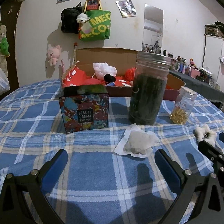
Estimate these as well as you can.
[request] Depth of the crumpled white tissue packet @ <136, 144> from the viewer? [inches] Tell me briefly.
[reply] 5.3 inches, roughly.
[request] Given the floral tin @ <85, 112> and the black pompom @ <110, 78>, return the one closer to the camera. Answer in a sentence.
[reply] That would be the floral tin.
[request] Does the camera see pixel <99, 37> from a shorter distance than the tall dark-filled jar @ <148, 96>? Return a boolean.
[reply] false
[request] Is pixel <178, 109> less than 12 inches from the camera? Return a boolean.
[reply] true
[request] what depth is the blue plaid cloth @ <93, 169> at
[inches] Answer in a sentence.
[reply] That's 4.3 inches.
